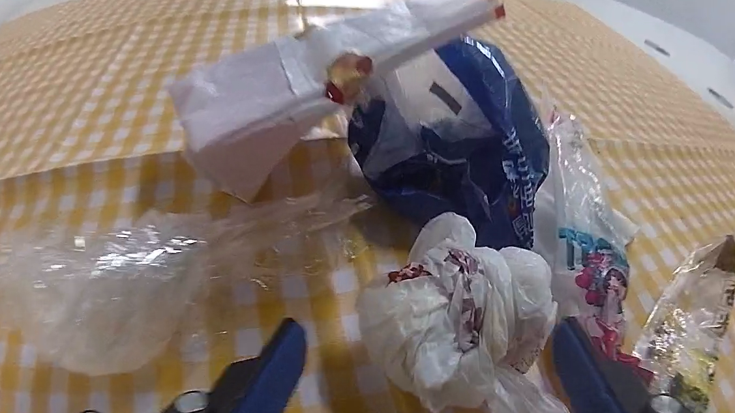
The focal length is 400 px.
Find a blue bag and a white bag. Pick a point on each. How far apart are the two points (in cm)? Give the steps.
Blue bag: pixel (443, 135), depth: about 17.3 cm
White bag: pixel (458, 326), depth: about 10.9 cm
Gap in the image plane: about 6.8 cm
Depth gap = 17.3 - 10.9 = 6.4 cm
Total distance = sqrt(gap in the image plane^2 + depth gap^2) = sqrt(6.8^2 + 6.4^2) = 9.3 cm
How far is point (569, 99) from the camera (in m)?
0.337
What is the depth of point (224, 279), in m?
0.144
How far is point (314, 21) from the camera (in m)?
0.348
